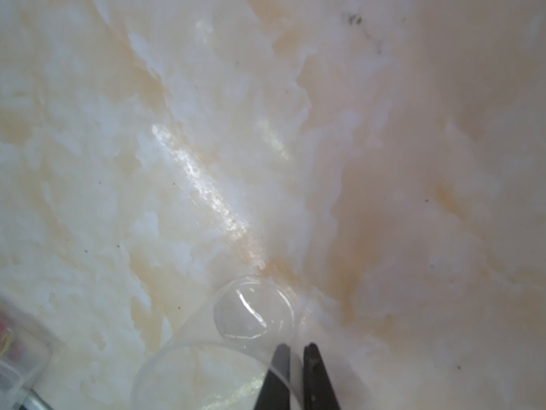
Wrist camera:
Order pixel [433, 38] and pixel [246, 232] by distance to the camera: which is closest?
Answer:
pixel [433, 38]
Order pixel [513, 339] and pixel [439, 26] by distance to the camera: which is closest?
Answer:
pixel [439, 26]
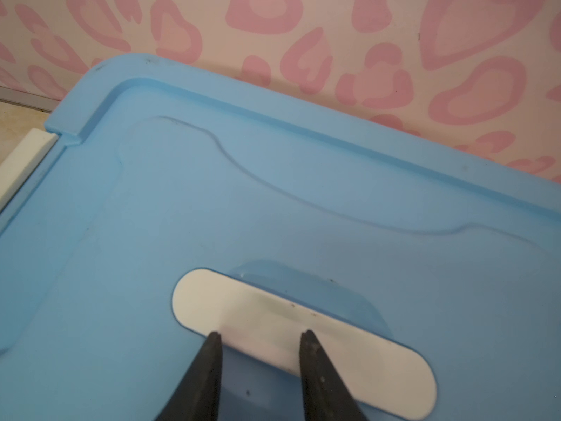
Order pixel [350, 244] and pixel [176, 288] by distance to the camera: which is closest?
Answer:
pixel [176, 288]
